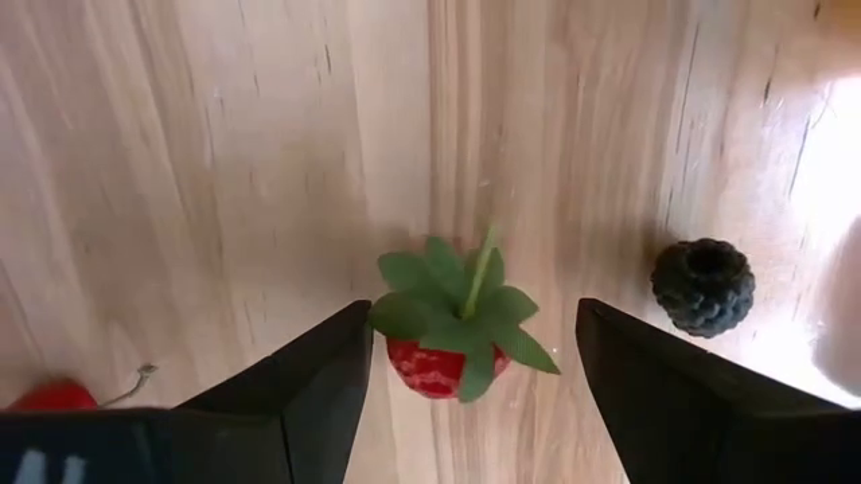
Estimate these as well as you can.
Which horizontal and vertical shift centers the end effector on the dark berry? Correction is 53 millimetres right and 9 millimetres up.
